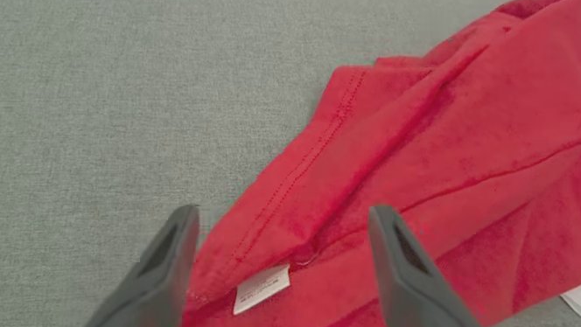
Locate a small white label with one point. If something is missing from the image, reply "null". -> (262, 286)
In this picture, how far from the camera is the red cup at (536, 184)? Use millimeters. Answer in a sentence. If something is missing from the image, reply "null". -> null
